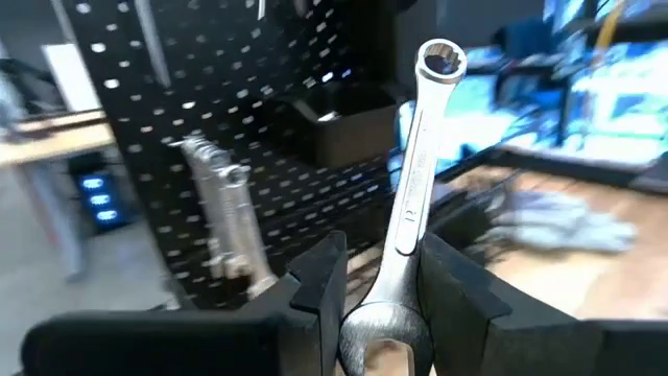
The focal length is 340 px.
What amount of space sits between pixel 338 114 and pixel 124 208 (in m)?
2.545

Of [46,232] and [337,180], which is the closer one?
[337,180]

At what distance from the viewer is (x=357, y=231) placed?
470mm

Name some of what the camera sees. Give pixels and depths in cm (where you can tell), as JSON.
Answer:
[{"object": "peg board", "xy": [261, 136]}, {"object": "silver combination wrench", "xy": [412, 198], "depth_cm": 10.7}]

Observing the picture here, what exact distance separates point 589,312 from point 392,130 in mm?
299

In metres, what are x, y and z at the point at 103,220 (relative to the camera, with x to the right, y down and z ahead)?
(-1.626, 0.205, 2.336)

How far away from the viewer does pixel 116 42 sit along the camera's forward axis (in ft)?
0.816

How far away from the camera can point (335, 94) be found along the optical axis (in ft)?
1.175

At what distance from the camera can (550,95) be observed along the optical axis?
2888mm

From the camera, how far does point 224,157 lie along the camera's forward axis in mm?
237

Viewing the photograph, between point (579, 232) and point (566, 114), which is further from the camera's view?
point (566, 114)

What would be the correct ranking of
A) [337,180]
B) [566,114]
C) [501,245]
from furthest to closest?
[566,114]
[501,245]
[337,180]

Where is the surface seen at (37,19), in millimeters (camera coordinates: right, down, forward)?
(-2032, -1166, 2271)

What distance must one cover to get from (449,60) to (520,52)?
9.762 ft

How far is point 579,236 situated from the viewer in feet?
1.531

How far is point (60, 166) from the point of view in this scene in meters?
2.196

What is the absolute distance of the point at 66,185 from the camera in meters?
2.244

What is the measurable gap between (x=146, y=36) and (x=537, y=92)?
339.9 cm
